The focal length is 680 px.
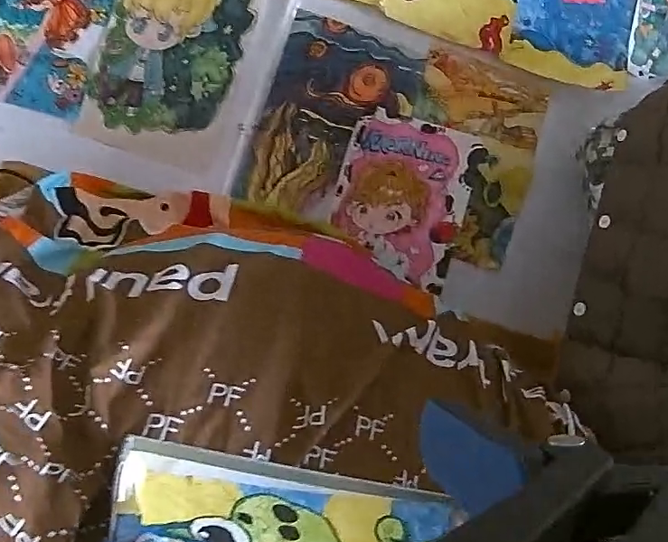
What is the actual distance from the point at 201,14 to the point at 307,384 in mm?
749

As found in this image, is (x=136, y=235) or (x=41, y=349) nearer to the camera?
(x=41, y=349)

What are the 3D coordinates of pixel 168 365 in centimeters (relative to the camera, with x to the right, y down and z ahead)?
(-16.5, 9.6, 66.5)

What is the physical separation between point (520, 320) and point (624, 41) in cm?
60.7

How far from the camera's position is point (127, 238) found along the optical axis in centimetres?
96.5

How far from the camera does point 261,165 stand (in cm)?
119.3

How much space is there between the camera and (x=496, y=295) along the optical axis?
1.287m

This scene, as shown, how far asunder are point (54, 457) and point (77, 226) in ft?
1.666

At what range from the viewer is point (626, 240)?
3.196 ft

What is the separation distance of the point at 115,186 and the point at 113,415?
1.897 ft

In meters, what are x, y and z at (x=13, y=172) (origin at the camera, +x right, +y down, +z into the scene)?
(-0.517, -0.159, 1.005)

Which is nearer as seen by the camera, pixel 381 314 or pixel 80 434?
pixel 80 434

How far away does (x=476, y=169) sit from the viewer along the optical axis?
1246mm

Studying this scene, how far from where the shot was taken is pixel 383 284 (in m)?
0.911

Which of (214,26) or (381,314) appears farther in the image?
(214,26)

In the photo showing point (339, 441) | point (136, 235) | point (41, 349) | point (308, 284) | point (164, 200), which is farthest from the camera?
point (164, 200)

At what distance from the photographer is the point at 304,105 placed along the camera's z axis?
1.189m

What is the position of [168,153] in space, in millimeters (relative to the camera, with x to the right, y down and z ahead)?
(-291, -210, 1168)

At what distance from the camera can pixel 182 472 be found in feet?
1.907

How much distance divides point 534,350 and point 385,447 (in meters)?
0.586

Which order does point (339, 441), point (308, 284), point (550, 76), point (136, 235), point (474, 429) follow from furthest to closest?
1. point (550, 76)
2. point (136, 235)
3. point (308, 284)
4. point (339, 441)
5. point (474, 429)

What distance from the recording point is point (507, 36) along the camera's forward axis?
48.03 inches

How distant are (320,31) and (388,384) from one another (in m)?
0.698
